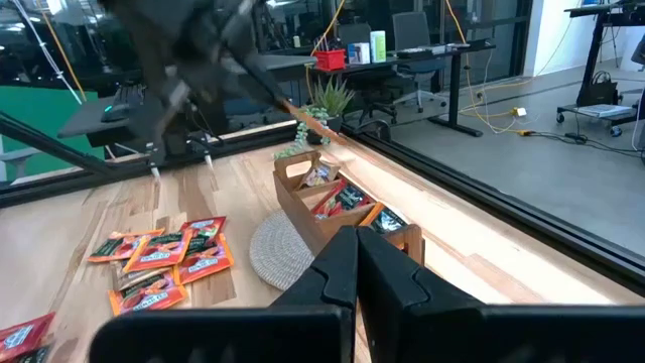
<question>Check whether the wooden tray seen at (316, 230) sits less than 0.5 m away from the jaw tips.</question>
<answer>yes</answer>
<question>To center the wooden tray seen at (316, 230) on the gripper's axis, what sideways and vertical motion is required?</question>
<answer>left by 0.024 m, down by 0.109 m</answer>
